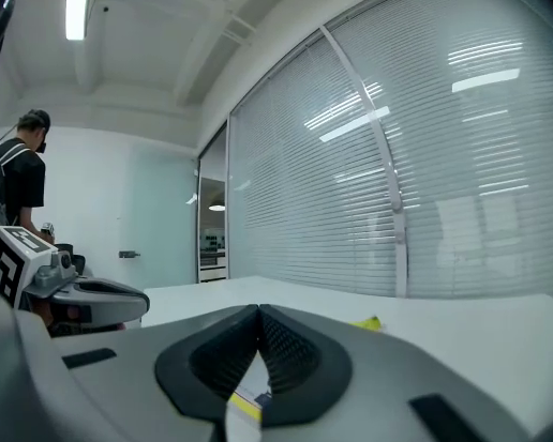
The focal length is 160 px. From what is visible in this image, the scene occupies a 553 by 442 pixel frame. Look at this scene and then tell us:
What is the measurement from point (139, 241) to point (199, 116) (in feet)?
6.558

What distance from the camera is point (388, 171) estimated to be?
473mm

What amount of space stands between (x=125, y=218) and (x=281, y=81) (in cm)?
186.1

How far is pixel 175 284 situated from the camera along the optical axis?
1.527 m

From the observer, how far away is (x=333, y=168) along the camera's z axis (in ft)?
2.073

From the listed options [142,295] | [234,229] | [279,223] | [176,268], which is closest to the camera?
[142,295]

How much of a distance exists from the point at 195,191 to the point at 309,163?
1.644m

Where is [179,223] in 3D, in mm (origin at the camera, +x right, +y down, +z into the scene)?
(-1125, 19, 1676)

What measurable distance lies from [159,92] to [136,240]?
2150 mm

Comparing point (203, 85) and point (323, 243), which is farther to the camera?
point (203, 85)

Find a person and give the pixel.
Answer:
[19,188]

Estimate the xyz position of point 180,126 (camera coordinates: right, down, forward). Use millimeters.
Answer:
(-1307, -1345, 1843)

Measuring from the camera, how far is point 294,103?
31.60 inches

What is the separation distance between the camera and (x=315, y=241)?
0.678 m

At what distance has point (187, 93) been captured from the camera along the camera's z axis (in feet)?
5.713

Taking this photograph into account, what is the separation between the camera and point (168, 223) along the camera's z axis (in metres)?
1.584

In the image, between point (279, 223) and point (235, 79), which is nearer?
point (279, 223)

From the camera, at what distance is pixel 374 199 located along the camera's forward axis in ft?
1.695
